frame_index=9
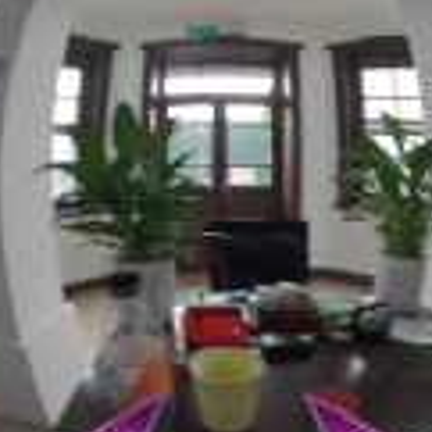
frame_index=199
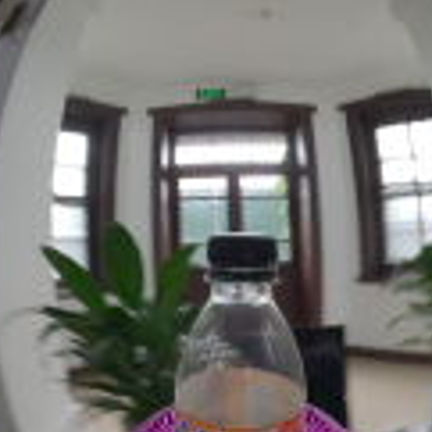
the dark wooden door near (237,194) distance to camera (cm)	375.2
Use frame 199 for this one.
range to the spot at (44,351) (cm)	107.7
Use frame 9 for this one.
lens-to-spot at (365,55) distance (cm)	299.1
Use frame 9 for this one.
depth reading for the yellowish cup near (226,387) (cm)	34.0
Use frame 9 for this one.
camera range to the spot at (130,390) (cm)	28.0
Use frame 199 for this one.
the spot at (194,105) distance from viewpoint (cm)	349.7
